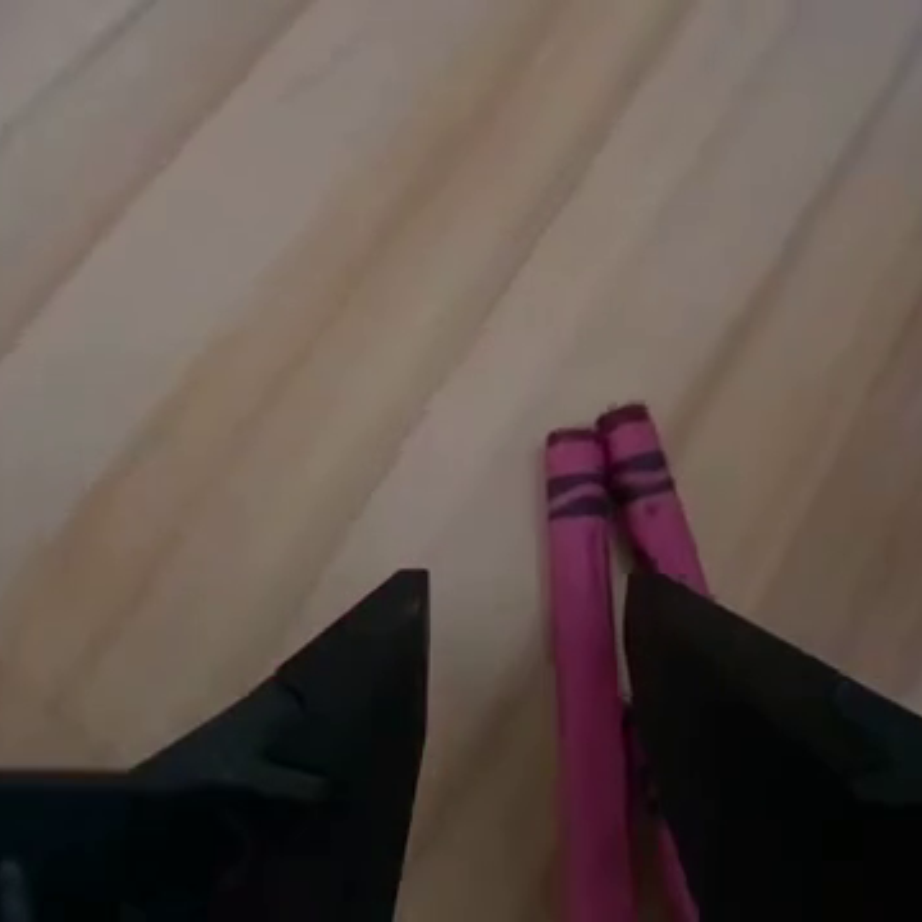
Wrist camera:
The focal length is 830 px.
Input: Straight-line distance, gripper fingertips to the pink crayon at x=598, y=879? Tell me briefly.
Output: Around 1.4 inches, I'd say.
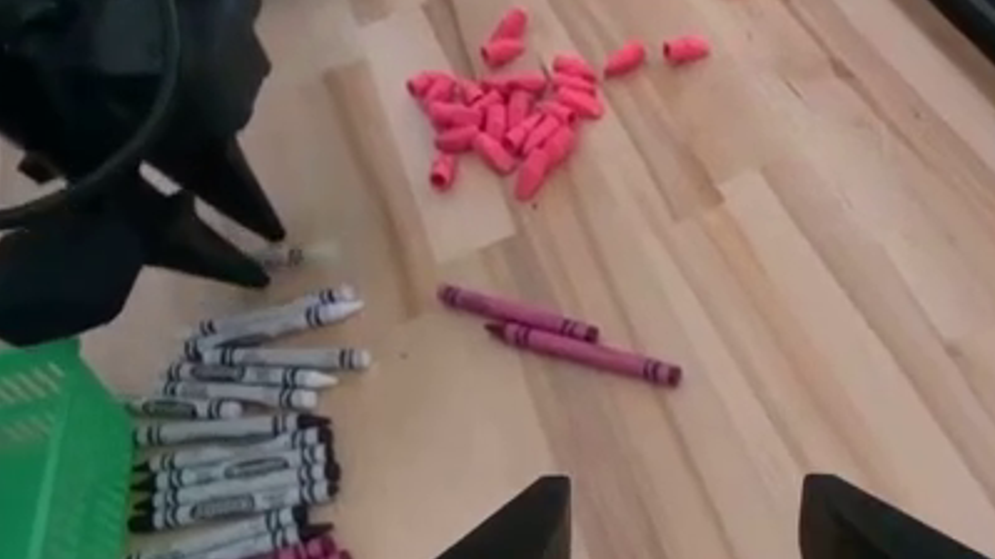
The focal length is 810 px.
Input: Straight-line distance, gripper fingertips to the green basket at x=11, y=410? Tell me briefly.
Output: Around 14.3 inches, I'd say.
